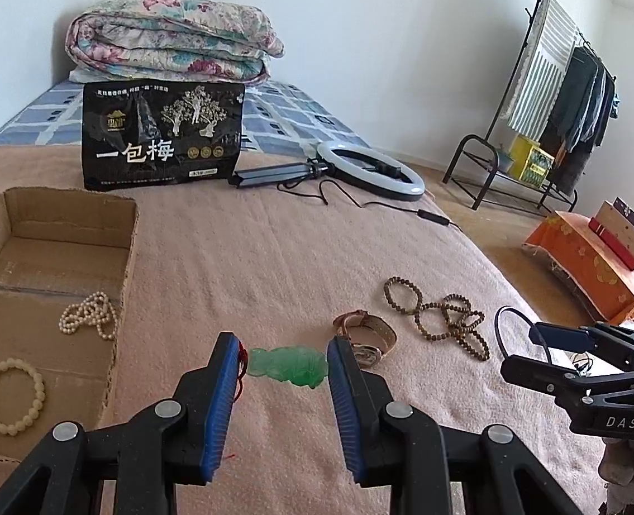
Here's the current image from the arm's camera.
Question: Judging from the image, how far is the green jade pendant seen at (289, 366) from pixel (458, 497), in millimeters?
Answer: 238 millimeters

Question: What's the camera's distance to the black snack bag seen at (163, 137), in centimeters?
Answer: 42.4 centimeters

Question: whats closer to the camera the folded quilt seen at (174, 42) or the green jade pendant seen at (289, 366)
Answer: The green jade pendant

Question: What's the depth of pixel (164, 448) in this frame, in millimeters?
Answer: 60 millimeters

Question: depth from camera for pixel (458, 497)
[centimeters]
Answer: 22.3 centimeters

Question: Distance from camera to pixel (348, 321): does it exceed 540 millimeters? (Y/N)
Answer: N

